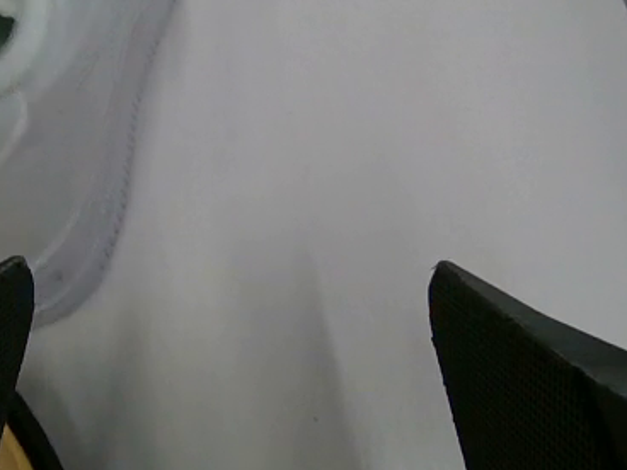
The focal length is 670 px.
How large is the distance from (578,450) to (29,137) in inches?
5.28

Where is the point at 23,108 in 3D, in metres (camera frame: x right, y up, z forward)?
(-0.070, 0.031, 0.153)

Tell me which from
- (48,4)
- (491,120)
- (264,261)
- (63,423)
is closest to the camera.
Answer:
(48,4)

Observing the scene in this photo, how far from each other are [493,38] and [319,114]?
8.2 centimetres

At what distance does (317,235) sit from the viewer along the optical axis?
0.767 ft

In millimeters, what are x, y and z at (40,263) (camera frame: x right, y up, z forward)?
(-78, -8, 183)

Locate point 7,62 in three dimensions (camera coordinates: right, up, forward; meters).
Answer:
(-0.074, 0.042, 0.152)

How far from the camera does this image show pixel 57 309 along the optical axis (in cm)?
20.8

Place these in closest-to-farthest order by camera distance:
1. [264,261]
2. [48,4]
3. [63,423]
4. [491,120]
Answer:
[48,4]
[63,423]
[264,261]
[491,120]

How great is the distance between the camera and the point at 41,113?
161mm

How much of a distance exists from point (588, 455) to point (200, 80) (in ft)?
0.67

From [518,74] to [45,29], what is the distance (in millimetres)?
185

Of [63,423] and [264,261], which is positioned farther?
[264,261]

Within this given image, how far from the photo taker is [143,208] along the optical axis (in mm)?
232

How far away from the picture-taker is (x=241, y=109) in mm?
253

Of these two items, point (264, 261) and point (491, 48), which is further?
point (491, 48)

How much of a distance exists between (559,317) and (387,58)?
0.12 metres

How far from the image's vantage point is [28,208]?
0.17m

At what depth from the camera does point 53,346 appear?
21.0 cm

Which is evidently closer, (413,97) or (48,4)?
(48,4)

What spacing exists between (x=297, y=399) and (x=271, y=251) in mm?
50

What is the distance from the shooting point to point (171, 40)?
0.27m

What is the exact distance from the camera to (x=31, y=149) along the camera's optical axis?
0.16 meters
